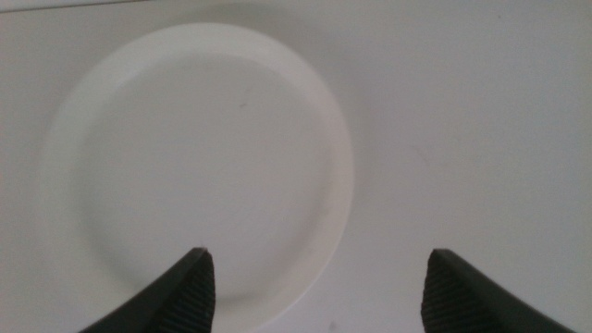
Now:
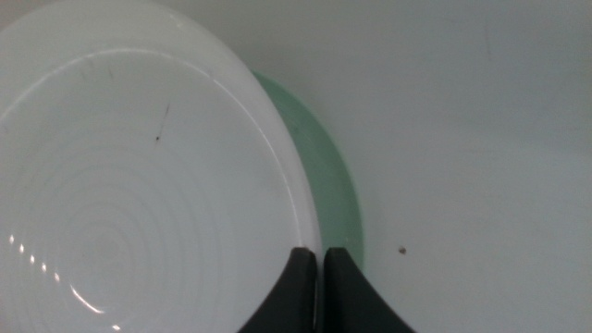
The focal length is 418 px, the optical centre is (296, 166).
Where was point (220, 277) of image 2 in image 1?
out of view
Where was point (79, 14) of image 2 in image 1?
out of view
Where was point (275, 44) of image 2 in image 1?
out of view
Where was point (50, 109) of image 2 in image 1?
out of view
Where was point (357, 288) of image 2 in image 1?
on the gripper
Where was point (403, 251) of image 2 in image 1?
out of view
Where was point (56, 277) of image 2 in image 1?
out of view
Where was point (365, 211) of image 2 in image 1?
out of view
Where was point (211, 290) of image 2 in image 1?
out of view
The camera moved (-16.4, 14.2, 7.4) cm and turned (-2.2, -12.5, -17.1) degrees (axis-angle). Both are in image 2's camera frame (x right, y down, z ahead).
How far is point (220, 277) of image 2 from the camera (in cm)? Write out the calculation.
Match in image 1: out of view, so can't triangulate
Depth by eye ≈ 14.6 cm
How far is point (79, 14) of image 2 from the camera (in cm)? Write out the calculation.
Match in image 1: out of view, so can't triangulate
Depth by eye ≈ 15.4 cm
